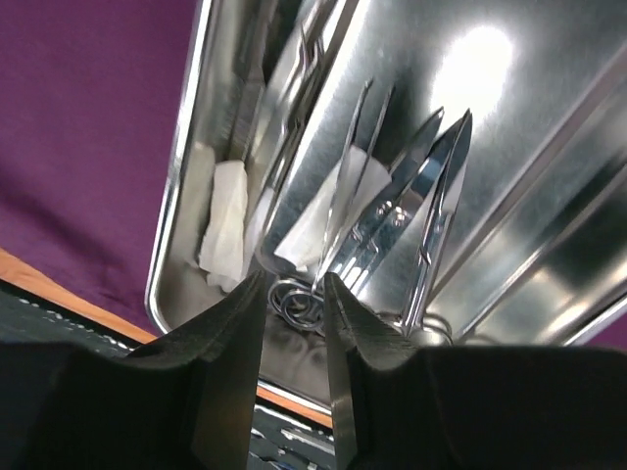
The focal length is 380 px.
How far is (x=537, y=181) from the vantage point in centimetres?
15.0

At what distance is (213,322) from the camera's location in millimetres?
93

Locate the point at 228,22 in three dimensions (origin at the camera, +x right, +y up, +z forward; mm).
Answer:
(-26, 66, 118)

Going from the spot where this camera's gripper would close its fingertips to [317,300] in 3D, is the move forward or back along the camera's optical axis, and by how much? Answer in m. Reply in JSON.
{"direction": "forward", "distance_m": 0.055}

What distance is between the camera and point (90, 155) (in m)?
0.188

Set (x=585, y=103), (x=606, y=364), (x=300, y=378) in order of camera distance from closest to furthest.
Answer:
1. (x=606, y=364)
2. (x=585, y=103)
3. (x=300, y=378)

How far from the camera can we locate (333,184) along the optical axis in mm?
167

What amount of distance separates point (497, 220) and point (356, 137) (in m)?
0.070

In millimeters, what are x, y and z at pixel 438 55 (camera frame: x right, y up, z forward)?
(45, 63, 134)

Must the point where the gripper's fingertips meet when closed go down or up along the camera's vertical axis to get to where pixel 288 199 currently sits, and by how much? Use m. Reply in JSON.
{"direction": "up", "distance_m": 0.035}

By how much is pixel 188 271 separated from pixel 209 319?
4.18 inches

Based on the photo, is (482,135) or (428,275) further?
(428,275)

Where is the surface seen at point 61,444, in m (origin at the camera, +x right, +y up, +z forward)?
(-0.021, -0.018, 0.032)

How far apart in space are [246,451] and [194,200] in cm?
10.3

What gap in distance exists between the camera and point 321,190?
6.70 inches

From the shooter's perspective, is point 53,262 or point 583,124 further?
point 53,262

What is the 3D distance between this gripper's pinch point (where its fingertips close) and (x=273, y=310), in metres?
0.073

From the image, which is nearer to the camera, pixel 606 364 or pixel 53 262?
pixel 606 364

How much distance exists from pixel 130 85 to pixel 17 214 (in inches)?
4.30

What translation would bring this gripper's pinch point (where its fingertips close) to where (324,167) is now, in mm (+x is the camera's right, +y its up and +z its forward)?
(13, 48, 16)

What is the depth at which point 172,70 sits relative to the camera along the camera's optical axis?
158 millimetres

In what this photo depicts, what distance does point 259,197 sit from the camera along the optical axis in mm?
178

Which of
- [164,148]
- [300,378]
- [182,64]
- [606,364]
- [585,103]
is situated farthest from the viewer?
[300,378]

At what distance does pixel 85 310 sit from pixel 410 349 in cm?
26.3

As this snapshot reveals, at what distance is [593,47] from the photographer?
0.123 m

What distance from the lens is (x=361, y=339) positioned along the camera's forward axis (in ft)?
0.274

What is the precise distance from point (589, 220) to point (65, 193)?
9.91 inches
